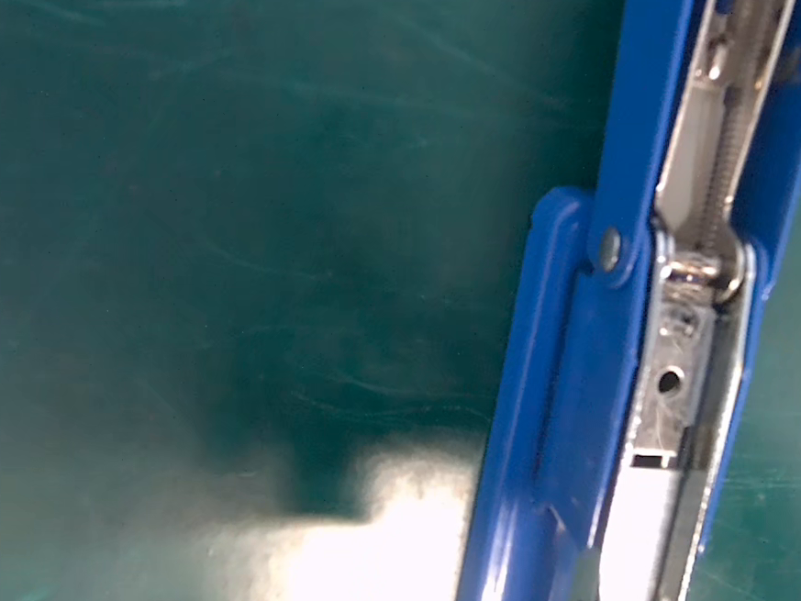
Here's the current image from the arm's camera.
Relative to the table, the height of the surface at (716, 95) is 2.3 cm.
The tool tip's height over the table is 2.4 cm.
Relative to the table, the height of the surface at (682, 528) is 2.9 cm.
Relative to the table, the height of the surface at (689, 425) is 2.8 cm.
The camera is 10.2 cm above the table.
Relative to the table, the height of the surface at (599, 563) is 2.8 cm.
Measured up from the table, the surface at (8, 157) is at 0.0 cm.
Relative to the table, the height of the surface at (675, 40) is 2.4 cm.
